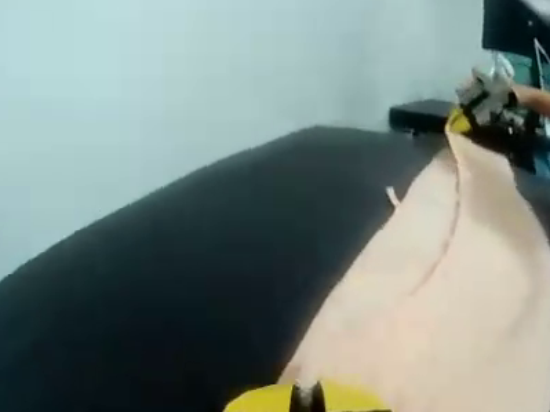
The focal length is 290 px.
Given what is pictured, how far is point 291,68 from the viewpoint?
0.687m

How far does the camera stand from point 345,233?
288 millimetres

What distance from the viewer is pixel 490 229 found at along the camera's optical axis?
0.867 ft

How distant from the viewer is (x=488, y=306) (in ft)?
0.530

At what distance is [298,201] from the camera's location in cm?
36.3

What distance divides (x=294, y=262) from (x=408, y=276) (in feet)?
0.327

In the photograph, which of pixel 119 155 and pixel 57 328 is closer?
pixel 57 328

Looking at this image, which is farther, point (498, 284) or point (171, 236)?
point (171, 236)

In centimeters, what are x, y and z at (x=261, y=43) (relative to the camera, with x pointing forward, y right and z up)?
(58.6, -3.8, 36.9)

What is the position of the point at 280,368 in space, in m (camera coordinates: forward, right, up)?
(0.157, 0.002, -0.097)

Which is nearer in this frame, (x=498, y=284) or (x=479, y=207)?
(x=498, y=284)

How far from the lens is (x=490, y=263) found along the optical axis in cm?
21.1

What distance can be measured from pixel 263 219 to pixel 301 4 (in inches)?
25.06

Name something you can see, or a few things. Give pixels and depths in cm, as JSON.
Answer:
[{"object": "towel", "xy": [447, 307], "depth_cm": 16.6}]

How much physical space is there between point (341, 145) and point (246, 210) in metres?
0.328

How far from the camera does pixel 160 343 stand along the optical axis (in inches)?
7.08

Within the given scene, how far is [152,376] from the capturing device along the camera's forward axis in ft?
0.505

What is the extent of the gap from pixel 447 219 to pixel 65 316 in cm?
40.6
